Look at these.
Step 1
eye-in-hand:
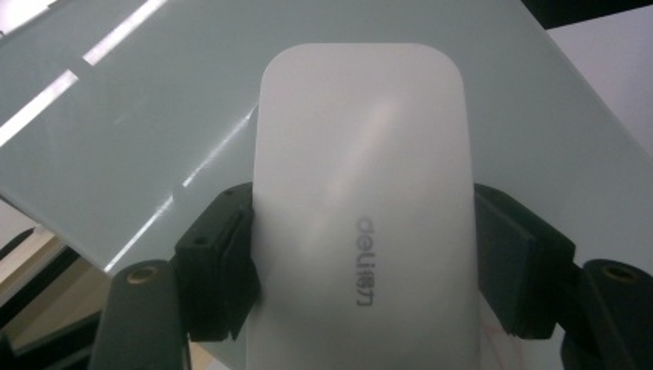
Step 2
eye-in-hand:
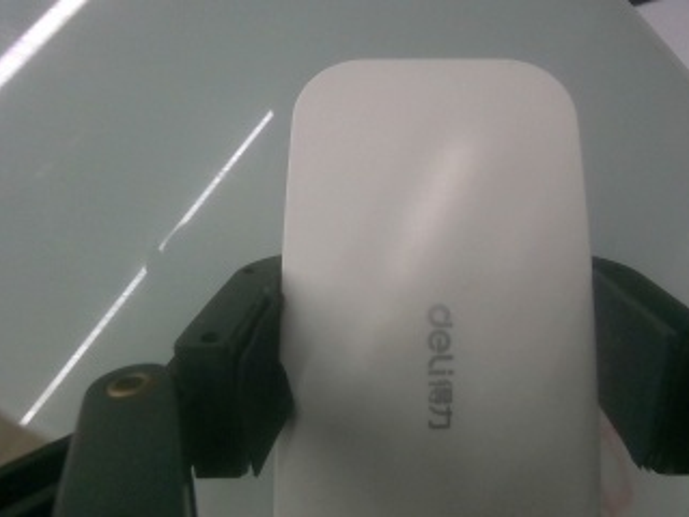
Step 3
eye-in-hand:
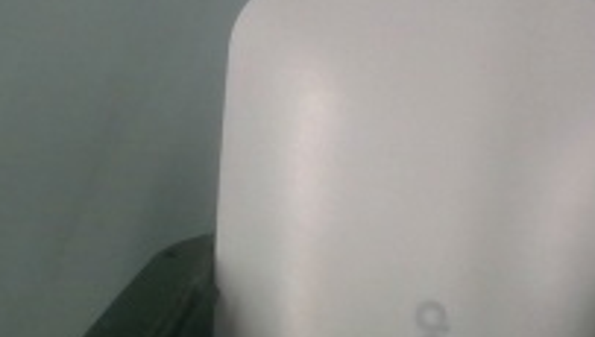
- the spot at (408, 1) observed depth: 9.3 centimetres
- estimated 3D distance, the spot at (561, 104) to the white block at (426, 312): 3.5 centimetres
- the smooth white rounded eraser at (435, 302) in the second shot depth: 8.2 centimetres
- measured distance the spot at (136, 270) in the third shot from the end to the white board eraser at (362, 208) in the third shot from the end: 5.3 centimetres
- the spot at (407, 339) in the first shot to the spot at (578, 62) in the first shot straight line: 44.1 centimetres
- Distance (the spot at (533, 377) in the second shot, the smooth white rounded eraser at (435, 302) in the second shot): 2.1 centimetres
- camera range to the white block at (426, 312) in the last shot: 8.1 centimetres
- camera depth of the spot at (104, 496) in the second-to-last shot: 4.9 centimetres
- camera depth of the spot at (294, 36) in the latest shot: 9.3 centimetres
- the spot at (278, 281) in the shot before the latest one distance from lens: 8.8 centimetres
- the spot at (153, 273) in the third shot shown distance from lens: 8.7 centimetres
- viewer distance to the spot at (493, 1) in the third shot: 9.2 centimetres
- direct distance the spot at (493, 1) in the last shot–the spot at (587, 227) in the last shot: 3.5 centimetres
